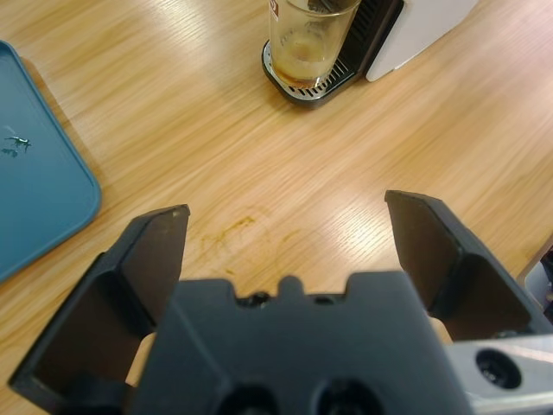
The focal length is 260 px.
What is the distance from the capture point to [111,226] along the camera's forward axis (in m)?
0.245

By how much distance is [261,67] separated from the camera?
11.27 inches

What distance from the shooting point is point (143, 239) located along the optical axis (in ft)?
0.280

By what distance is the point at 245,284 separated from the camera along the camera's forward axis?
0.250 m

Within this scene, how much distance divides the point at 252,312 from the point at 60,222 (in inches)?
10.88

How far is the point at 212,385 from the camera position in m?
0.041

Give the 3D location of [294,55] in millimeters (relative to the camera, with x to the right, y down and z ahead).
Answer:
(10, -147, 223)

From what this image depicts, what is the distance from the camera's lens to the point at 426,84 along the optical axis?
1.002 ft

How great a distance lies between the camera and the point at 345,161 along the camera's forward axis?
28.0 centimetres

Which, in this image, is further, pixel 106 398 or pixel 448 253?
pixel 448 253

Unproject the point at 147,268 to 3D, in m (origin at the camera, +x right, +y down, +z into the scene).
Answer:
(-0.045, 0.015, 0.085)

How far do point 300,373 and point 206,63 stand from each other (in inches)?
12.71

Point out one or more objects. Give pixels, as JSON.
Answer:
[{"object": "glass", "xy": [303, 39]}]

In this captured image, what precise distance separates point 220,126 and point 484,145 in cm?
30.5

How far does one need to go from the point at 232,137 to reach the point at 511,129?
0.336 m

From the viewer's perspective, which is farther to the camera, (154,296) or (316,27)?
(316,27)

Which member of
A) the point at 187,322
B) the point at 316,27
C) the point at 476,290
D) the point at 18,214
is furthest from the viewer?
the point at 18,214

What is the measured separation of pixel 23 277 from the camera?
9.04 inches
